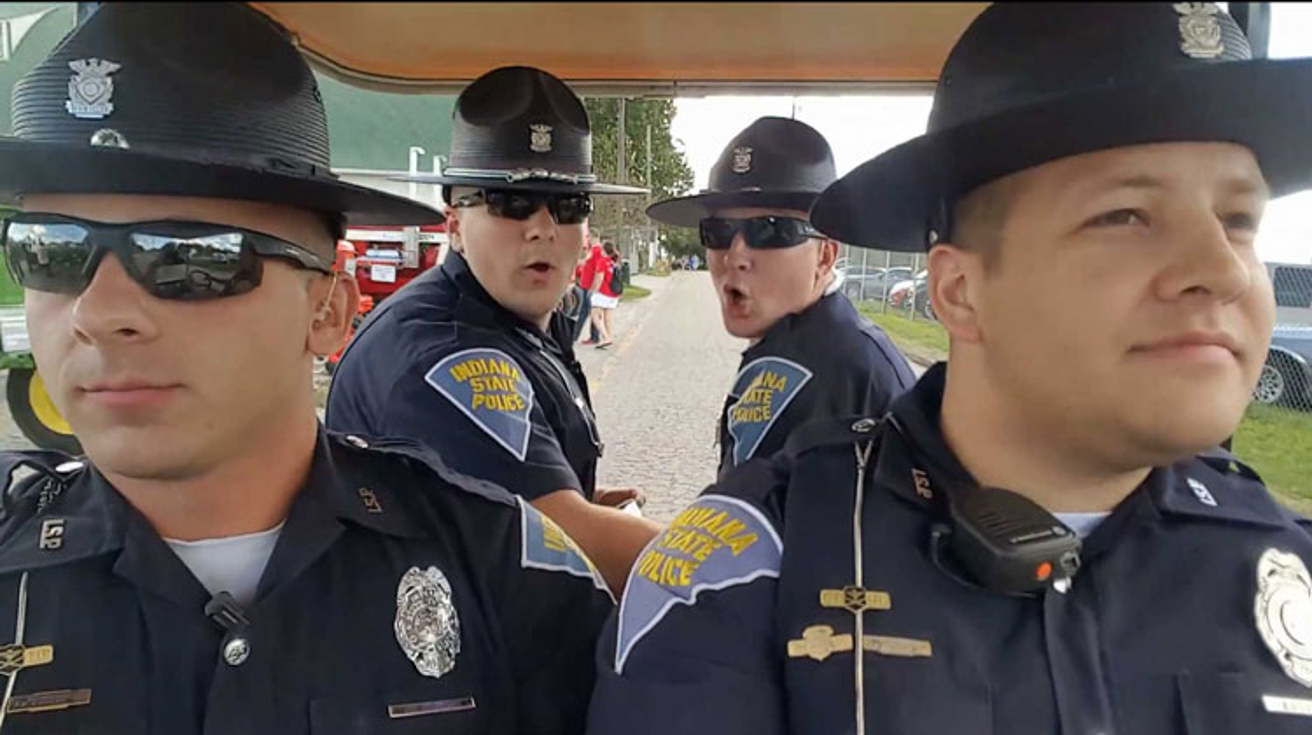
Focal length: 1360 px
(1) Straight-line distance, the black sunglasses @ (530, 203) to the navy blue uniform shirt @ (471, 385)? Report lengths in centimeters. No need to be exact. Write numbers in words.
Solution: Twenty-seven centimetres.
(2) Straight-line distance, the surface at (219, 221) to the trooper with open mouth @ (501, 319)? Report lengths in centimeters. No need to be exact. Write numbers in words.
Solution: Fifty-one centimetres.
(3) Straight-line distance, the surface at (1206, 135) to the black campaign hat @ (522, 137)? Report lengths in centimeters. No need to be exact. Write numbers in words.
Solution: Seventy-eight centimetres.
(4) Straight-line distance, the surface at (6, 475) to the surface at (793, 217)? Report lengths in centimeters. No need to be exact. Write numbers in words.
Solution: Ninety centimetres.
